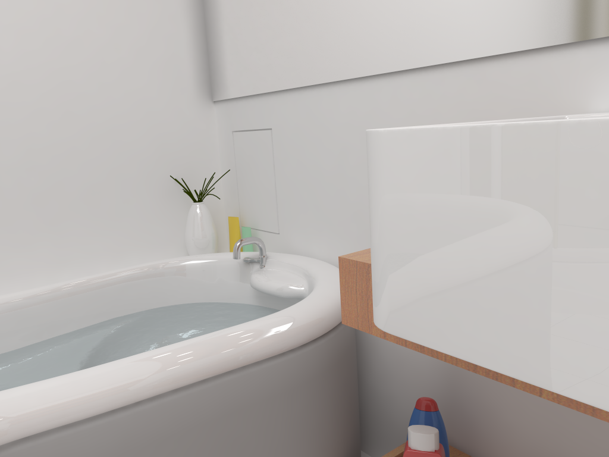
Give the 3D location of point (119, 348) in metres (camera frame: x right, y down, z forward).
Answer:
(-0.45, 0.29, 1.28)

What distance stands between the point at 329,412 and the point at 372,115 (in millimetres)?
692

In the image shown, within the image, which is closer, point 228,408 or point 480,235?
point 480,235

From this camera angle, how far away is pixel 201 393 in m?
0.92

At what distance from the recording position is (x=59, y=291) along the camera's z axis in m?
1.38

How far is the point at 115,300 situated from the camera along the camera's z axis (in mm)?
1476

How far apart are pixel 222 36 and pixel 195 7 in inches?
6.1

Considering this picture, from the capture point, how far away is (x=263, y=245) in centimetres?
153

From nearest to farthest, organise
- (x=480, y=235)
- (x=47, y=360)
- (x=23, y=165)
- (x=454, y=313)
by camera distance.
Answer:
(x=480, y=235) → (x=454, y=313) → (x=47, y=360) → (x=23, y=165)

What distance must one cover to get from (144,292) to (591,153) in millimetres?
1355

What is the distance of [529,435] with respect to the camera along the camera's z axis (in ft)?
3.56

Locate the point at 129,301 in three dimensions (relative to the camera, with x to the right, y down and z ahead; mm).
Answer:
(-499, 209, 1503)

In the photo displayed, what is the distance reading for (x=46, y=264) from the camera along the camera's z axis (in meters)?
1.59

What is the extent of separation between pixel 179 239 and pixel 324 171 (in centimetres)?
65

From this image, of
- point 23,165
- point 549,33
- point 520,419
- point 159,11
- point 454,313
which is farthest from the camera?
point 159,11

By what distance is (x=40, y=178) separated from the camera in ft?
5.08

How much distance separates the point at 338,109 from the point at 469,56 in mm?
409

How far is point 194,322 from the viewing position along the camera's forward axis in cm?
143

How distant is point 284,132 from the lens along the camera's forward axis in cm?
158

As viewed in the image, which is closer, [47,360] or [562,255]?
[562,255]

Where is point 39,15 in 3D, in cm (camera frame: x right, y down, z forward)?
(-76, -61, 150)

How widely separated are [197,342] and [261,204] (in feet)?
2.76
